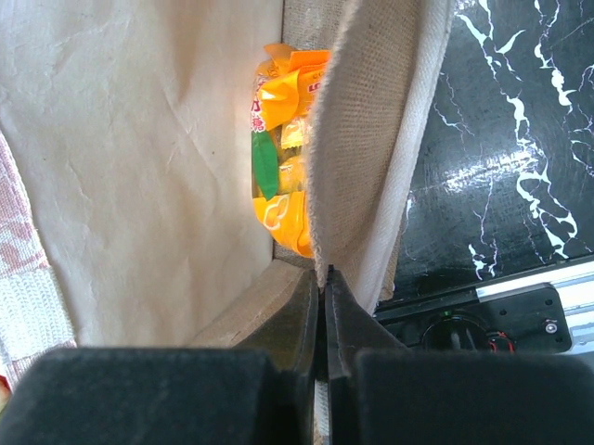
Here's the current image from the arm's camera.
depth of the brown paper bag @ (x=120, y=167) Close to 23.3 cm.
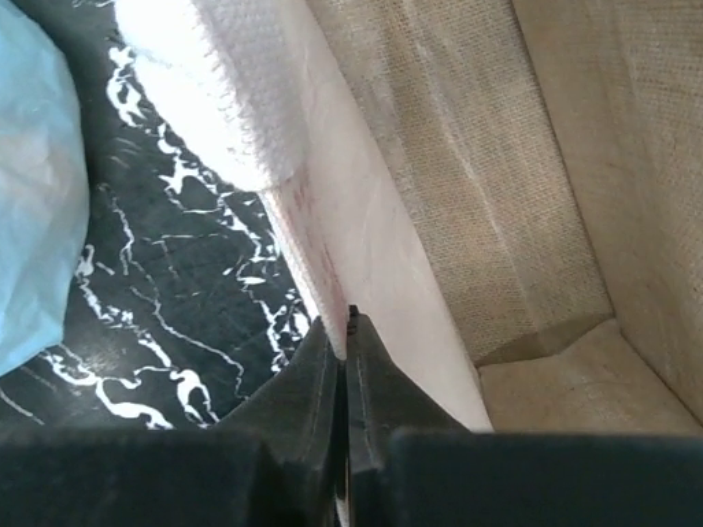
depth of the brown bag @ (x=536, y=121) Close to 33.4 cm.
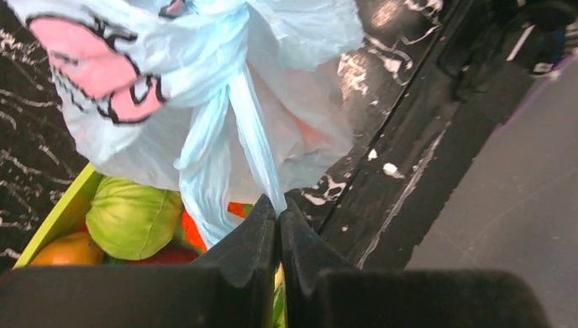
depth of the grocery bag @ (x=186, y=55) Close to 12.6 cm.
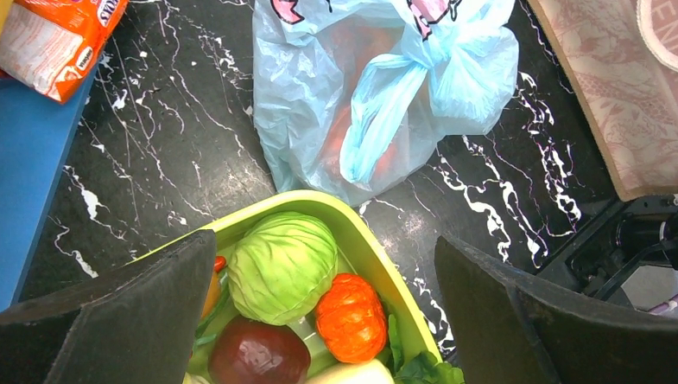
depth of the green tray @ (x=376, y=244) Close to 32.4 cm.
